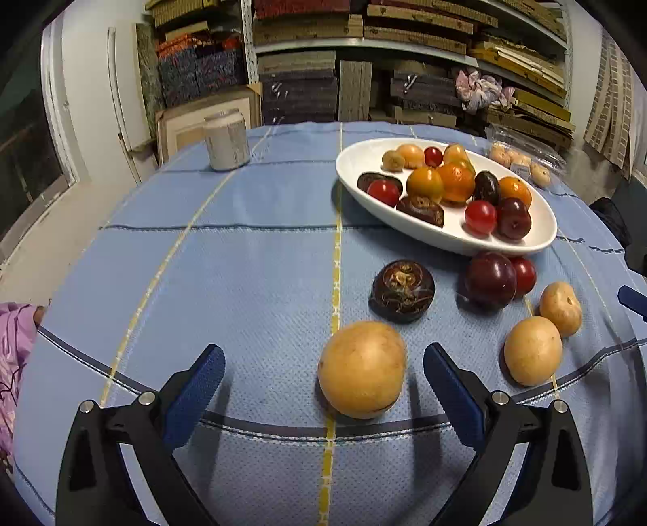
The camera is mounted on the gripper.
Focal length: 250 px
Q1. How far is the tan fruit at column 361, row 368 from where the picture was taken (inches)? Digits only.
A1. 3.6

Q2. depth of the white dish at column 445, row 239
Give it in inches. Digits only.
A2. 6.2

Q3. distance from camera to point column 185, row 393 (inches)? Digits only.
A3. 2.8

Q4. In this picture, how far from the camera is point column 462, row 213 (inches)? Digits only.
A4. 8.7

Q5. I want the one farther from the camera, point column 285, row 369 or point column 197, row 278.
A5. point column 197, row 278

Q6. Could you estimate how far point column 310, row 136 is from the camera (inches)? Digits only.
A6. 16.7

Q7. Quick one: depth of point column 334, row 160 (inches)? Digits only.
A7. 13.2

